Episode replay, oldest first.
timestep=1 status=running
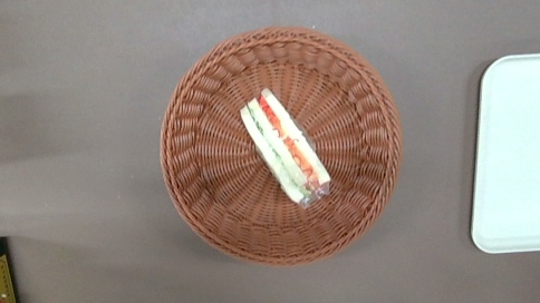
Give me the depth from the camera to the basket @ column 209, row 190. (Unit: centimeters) 58.1 centimeters
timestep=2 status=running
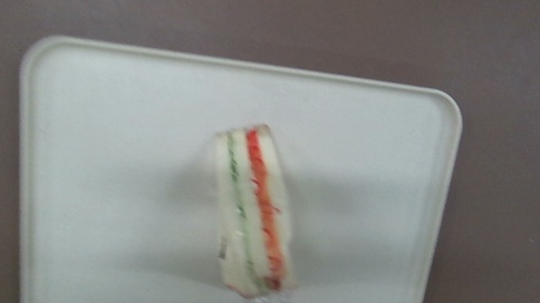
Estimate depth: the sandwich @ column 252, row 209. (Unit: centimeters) 36.2 centimeters
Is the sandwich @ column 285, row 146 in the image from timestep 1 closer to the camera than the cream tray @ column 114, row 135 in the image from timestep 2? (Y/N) N
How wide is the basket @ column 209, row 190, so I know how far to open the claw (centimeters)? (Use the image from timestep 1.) 28.9 centimeters
